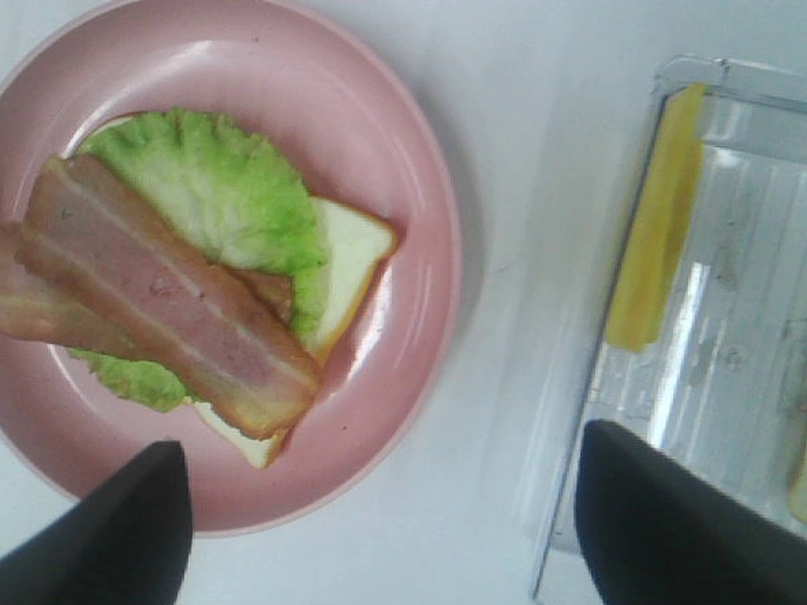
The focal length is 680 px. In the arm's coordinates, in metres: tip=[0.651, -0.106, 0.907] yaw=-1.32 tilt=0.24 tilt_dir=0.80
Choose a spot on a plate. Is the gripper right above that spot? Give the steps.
Plate: pixel (271, 64)
Spot straight below the gripper: (411, 323)
Error right in the image ≈ -0.060 m
Error up in the image ≈ 0.101 m
Image right, in the arm's axes = (cos(yaw), sin(yaw)) = (cos(-1.32), sin(-1.32)) = (0.248, -0.969)
Image up, in the arm's axes = (-sin(yaw), cos(yaw)) = (0.969, 0.248)
Move = error right × image right + error up × image up = -0.060 × (0.248, -0.969) + 0.101 × (0.969, 0.248) = (0.083, 0.083) m
Target = tip + move = (0.651, -0.106) + (0.083, 0.083) = (0.734, -0.023) m
Length of the move = √(0.083² + 0.083²) = 0.117 m
Lined up (within 0.02 m)? 0.117 ≥ 0.02, so no
